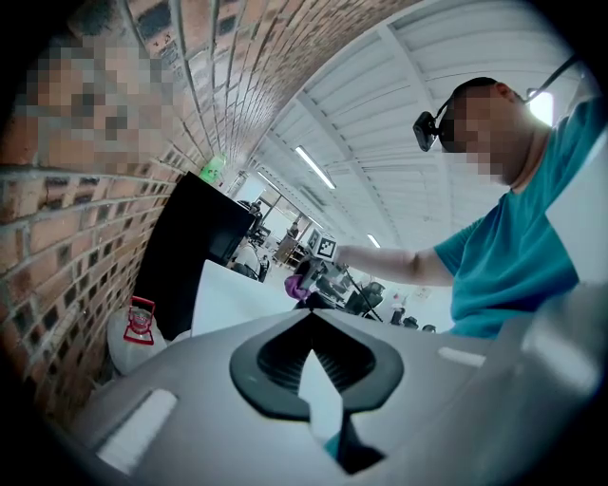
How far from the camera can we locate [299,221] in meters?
4.99

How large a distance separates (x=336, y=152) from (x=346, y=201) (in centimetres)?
184.0

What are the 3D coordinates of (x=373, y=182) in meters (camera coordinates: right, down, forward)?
(1.390, -1.226, 2.708)

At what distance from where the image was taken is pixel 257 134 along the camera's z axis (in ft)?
5.62

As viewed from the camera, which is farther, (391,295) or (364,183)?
(391,295)

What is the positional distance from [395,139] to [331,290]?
3.61 metres

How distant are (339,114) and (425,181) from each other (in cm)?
168.6

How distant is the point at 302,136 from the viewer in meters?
2.63

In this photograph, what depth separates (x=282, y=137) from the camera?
118.60 inches

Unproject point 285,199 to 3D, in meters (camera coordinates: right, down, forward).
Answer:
(-0.775, -1.530, 5.095)

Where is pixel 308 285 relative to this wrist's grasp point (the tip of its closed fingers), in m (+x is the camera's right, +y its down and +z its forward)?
(-0.003, 0.082, 0.326)

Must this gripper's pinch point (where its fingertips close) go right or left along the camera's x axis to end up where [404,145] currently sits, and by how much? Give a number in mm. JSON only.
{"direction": "right", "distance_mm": 1336}

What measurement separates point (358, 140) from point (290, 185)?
10.881 feet

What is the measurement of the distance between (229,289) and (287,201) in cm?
486.2

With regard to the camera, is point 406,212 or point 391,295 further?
point 391,295

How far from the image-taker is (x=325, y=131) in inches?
77.39

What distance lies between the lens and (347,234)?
16.121 ft

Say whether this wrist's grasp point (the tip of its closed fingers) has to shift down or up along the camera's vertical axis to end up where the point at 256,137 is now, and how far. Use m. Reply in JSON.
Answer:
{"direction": "up", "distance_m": 1.606}

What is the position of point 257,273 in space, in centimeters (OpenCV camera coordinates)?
(-68.2, 45.2, 192.8)

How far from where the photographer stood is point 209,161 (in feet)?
2.35

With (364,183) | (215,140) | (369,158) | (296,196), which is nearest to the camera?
(215,140)

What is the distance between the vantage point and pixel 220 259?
0.70m

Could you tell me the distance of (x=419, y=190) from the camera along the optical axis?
2045 mm

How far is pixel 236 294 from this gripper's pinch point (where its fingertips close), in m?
0.54

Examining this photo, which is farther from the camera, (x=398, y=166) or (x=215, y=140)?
(x=398, y=166)

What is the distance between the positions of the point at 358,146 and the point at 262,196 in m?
4.04

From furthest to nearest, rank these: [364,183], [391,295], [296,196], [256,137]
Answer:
[296,196]
[391,295]
[364,183]
[256,137]
